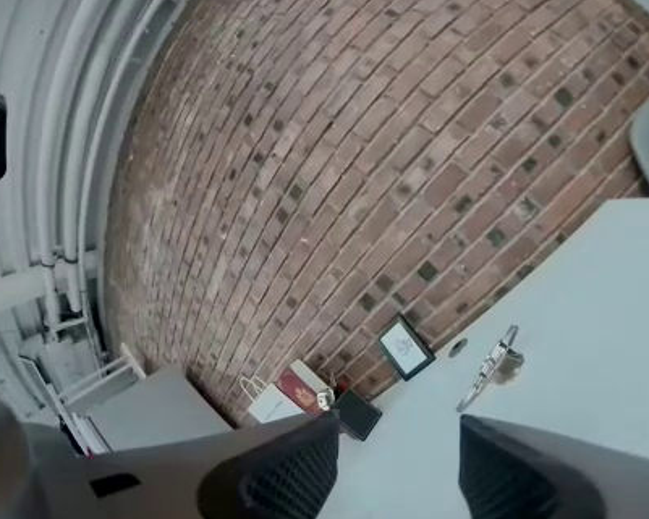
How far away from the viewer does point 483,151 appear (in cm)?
44.7

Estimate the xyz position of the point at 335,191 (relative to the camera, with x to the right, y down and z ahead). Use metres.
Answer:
(0.025, -0.174, 0.635)

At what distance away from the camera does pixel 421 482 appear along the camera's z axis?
223mm

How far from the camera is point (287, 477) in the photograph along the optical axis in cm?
5.9

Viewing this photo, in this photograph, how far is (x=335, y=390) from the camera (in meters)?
0.55

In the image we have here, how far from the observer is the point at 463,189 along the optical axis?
48.1 cm

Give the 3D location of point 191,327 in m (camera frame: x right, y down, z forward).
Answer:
(-0.619, 0.287, 1.085)

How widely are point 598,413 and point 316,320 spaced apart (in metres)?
0.69

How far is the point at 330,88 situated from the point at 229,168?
0.40m

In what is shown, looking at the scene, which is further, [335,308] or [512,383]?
[335,308]

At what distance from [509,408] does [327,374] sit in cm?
62.4

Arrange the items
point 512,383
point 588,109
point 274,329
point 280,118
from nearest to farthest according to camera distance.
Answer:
point 512,383, point 588,109, point 280,118, point 274,329

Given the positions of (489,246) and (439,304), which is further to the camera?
(439,304)

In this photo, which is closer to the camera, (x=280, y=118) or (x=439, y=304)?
(x=439, y=304)

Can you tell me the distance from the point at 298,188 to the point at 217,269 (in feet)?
1.46

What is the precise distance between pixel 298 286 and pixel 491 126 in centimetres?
64.9

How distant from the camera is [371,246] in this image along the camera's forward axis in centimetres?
61.0

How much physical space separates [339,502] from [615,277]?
0.61m

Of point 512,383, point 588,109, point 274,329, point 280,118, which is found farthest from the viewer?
point 274,329

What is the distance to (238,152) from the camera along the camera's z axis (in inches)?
30.51

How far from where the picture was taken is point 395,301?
1.966ft

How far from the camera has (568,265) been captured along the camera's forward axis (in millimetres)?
292

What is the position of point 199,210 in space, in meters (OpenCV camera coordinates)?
(-0.458, -0.182, 0.906)
